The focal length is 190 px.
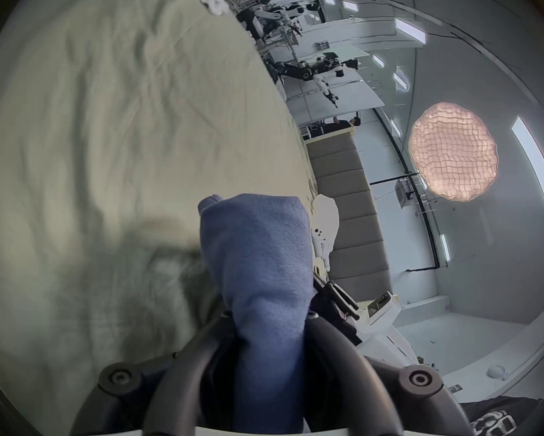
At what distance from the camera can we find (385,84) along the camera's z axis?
569.7cm

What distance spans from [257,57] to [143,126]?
2.619 ft

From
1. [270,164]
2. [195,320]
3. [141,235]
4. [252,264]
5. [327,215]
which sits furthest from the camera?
[327,215]

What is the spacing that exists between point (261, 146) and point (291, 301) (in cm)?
38.7

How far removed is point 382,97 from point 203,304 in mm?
9607

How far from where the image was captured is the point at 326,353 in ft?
0.196

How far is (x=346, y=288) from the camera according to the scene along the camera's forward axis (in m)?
0.944

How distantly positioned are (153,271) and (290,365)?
11.1cm

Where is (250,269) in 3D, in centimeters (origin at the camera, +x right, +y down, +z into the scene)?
(-0.9, 2.3, 8.1)

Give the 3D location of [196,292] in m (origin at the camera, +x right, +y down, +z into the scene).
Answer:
(-0.068, 0.067, 0.153)

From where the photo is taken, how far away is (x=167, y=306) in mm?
120

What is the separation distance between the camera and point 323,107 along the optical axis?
107.76 inches

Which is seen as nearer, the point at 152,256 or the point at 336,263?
the point at 152,256

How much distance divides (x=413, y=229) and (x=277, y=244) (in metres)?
7.303

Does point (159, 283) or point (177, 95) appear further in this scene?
point (177, 95)

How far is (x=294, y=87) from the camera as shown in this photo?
3318mm

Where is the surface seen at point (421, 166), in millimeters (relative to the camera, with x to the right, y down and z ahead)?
(1230, -432, 1212)

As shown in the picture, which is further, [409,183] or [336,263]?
[409,183]

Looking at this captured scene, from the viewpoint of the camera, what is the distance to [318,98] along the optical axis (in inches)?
114.04

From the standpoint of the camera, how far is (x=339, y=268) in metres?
0.995

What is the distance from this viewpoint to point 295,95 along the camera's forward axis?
3195 millimetres

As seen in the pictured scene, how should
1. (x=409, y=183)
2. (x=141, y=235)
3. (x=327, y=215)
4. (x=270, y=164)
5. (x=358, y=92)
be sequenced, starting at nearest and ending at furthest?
1. (x=141, y=235)
2. (x=270, y=164)
3. (x=327, y=215)
4. (x=358, y=92)
5. (x=409, y=183)

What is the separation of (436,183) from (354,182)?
2.628 feet
